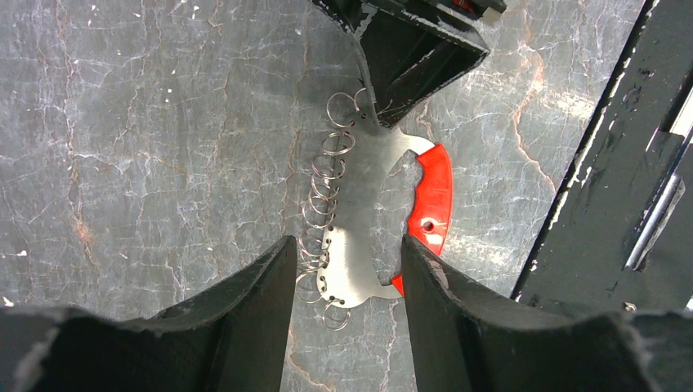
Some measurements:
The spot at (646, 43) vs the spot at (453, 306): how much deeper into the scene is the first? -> 6.1 inches
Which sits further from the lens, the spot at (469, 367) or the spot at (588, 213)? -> The spot at (588, 213)
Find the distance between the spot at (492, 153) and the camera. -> 9.8 inches
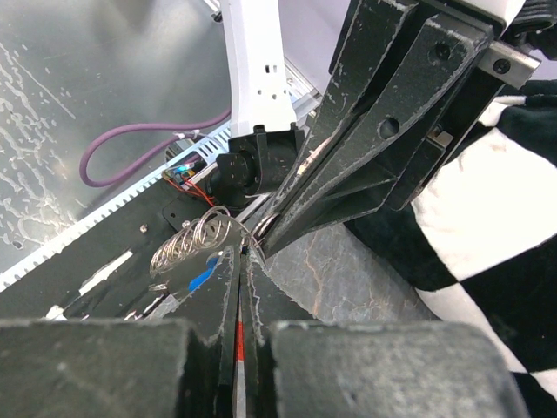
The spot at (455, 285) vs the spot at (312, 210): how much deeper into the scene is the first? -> 12.9 inches
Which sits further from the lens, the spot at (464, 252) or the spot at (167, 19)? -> The spot at (167, 19)
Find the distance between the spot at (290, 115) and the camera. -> 16.6 inches
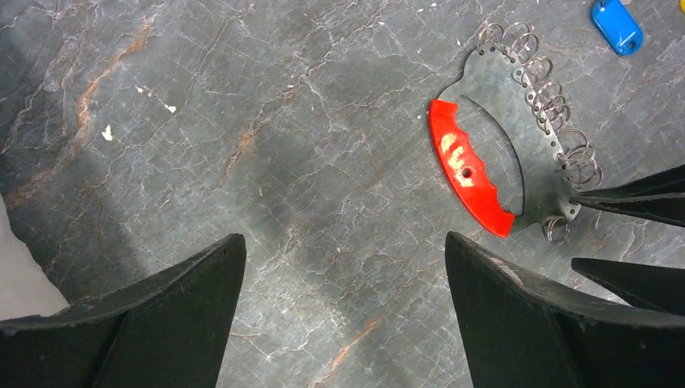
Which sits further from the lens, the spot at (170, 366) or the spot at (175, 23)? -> The spot at (175, 23)
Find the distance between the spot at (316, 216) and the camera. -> 10.2 inches
